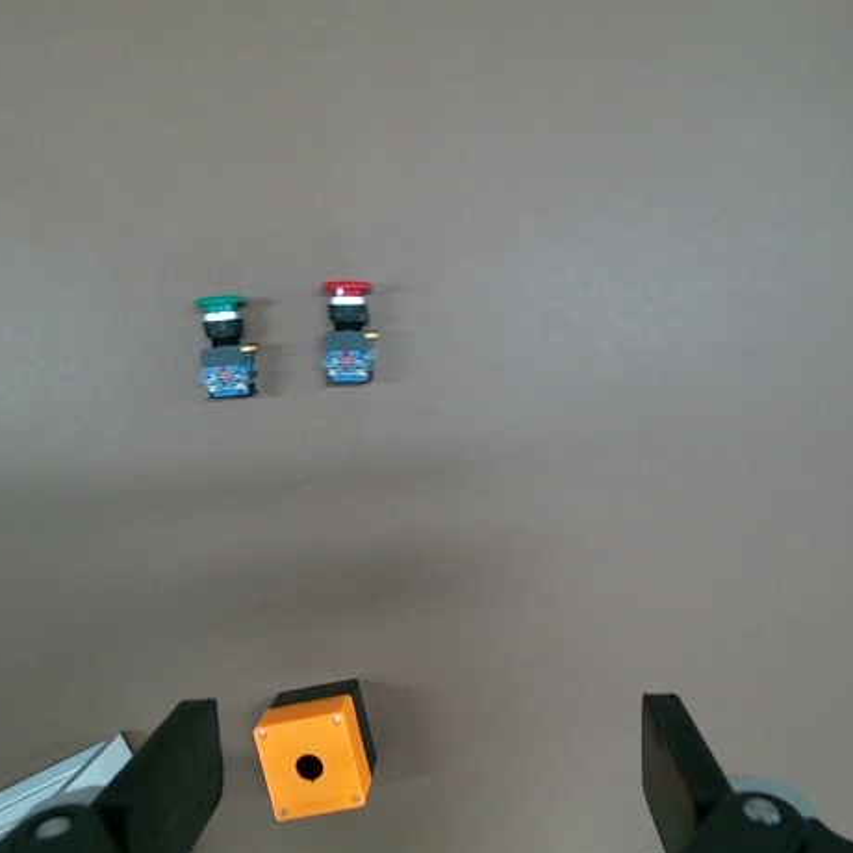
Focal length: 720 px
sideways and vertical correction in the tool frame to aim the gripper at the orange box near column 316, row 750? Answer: 11.1 cm to the left and 21.5 cm down
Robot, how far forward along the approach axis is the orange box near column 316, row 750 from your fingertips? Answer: 36.2 cm
